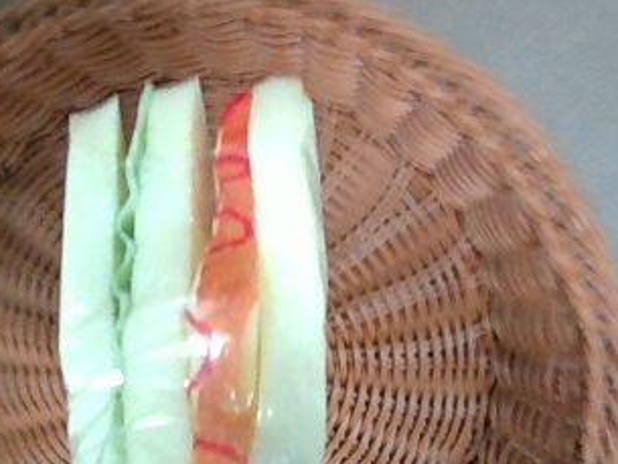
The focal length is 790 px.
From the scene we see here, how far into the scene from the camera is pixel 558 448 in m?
0.28

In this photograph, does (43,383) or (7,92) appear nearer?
(7,92)

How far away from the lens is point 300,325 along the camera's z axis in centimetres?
12.4

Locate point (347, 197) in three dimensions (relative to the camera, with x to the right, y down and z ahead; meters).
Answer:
(0.014, -0.013, 0.293)

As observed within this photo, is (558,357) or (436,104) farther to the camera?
(558,357)

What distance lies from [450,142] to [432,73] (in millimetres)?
30

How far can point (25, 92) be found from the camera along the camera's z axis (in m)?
0.27

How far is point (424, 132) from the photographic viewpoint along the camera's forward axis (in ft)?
0.87

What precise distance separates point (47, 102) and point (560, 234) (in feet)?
0.60

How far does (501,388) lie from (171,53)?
0.17 m

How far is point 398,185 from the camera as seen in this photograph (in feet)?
0.95

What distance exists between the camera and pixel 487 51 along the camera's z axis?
0.29 metres

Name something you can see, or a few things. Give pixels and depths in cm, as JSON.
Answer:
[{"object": "round reddish-brown basket", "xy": [460, 298], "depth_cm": 30.1}]

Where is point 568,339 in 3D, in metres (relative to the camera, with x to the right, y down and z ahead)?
(0.086, 0.035, 0.265)

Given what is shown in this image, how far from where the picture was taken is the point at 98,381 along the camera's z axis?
0.12 metres

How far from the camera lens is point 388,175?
11.44 inches

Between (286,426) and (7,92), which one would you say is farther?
(7,92)

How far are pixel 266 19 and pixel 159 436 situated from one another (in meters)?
0.16
